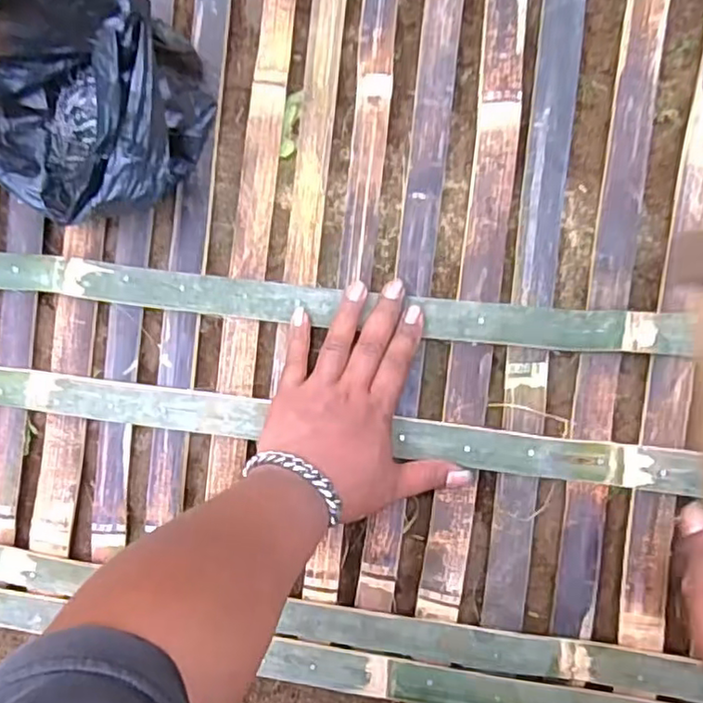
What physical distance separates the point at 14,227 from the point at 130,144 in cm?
17.1

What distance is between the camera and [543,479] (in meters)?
0.493

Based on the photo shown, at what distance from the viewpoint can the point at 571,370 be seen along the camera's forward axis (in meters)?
0.510

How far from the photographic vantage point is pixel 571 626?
0.483 meters

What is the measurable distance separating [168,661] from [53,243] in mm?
402

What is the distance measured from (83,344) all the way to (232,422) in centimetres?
14.2

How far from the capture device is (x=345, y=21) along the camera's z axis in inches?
21.19

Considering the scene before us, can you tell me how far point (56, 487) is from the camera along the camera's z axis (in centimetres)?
49.5

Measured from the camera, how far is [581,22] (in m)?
0.532

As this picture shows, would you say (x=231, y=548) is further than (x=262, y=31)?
No

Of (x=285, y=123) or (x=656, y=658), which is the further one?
(x=285, y=123)

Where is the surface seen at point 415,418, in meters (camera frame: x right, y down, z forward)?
(0.046, 0.052, 0.493)

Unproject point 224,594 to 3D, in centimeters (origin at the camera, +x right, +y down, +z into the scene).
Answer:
(-5.3, 10.1, 25.7)

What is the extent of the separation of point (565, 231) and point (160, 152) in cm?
30.3

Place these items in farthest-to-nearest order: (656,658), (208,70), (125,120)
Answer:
(208,70)
(656,658)
(125,120)

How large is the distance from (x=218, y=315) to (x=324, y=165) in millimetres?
141

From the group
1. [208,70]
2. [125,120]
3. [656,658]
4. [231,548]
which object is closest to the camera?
[231,548]

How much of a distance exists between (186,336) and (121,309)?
0.058 metres

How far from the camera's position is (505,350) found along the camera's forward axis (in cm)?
50.7

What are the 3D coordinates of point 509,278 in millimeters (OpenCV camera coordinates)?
(115, -52, 515)

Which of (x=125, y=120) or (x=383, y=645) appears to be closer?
(x=125, y=120)

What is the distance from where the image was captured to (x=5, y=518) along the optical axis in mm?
493

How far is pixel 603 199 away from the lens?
20.75 inches
